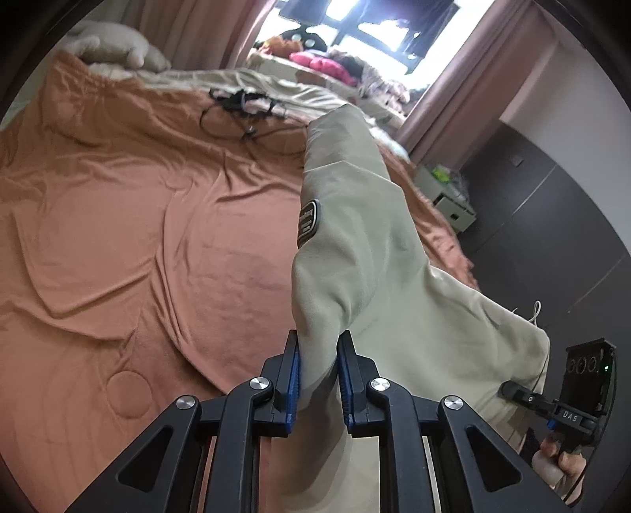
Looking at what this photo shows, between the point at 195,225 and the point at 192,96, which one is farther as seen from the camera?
the point at 192,96

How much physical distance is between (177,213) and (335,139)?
12.20 inches

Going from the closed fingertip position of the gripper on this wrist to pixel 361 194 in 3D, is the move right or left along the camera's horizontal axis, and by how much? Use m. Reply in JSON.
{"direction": "right", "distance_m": 0.026}

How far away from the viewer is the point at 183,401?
62mm

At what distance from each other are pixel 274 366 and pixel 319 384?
0.075 feet

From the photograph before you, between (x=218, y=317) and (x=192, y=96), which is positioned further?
(x=192, y=96)

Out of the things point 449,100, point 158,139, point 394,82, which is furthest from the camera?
point 394,82

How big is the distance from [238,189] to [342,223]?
38.6 cm

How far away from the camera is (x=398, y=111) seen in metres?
1.43

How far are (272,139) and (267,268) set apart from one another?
0.41m

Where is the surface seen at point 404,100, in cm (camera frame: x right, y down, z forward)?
(65.5, -131.1, 139.1)

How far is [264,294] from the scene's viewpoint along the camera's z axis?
12.84 inches

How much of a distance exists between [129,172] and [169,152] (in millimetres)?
113

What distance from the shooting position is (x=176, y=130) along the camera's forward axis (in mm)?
446

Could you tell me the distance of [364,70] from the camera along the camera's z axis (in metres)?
1.15

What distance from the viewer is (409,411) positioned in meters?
0.06

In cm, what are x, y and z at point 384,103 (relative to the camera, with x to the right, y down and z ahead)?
(47.0, -119.6, 134.4)

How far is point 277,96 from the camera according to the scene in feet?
2.55

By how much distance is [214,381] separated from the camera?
224mm

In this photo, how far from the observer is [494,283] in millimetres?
1274

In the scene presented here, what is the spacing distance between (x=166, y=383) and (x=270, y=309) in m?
0.16

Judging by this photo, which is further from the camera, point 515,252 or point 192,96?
point 515,252

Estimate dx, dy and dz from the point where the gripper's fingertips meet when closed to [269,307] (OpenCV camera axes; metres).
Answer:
(-0.063, 0.009, 0.185)

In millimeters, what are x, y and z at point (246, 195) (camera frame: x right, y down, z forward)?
(-139, -154, 441)

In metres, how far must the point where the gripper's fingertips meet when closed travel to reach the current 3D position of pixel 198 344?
0.18

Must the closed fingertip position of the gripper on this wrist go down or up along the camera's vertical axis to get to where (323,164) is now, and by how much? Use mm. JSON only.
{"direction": "up", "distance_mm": 104}

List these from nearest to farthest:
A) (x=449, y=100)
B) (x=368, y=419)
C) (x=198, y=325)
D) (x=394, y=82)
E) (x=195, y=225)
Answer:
(x=368, y=419), (x=198, y=325), (x=195, y=225), (x=449, y=100), (x=394, y=82)
